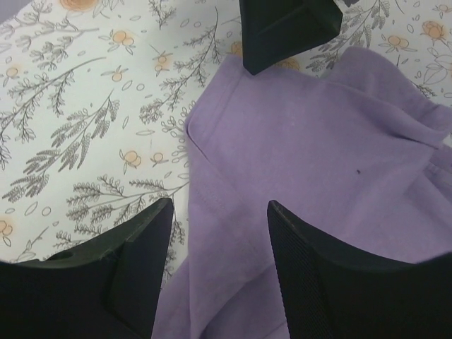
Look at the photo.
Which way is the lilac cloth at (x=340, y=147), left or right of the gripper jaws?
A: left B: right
B: right
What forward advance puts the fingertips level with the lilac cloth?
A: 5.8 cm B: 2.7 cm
A: 5.8 cm
